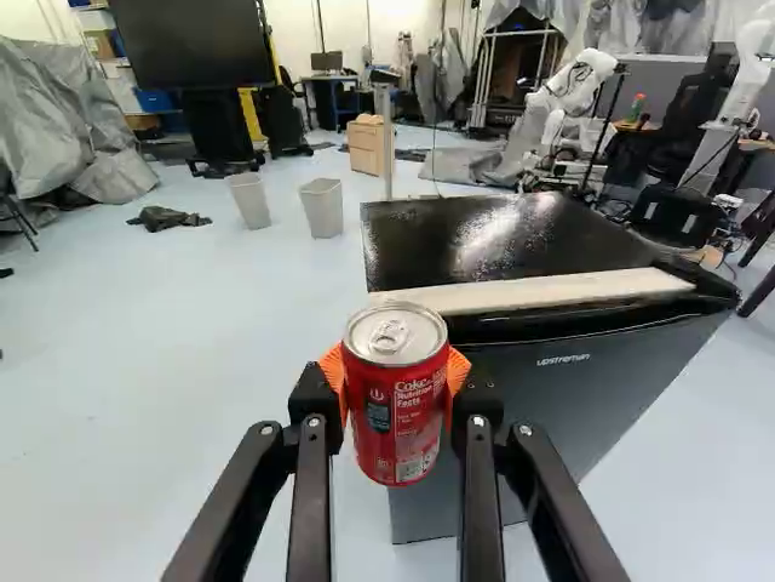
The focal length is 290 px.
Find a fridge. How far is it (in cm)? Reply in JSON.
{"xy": [579, 351], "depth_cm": 35.9}
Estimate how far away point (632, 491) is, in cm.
87.5
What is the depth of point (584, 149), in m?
2.092
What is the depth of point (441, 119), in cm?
708.5
